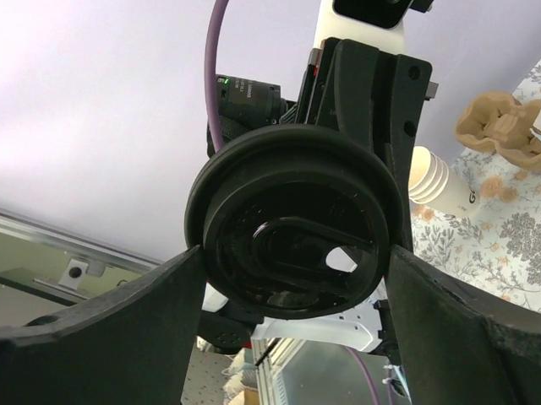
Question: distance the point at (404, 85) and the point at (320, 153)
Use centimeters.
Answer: That's roughly 9.3cm.

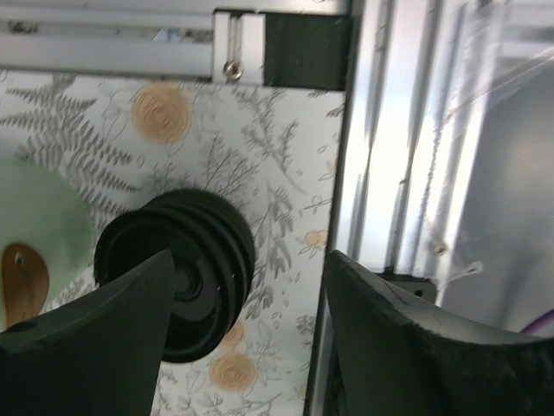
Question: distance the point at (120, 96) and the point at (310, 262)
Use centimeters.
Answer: That's roughly 17.9cm.

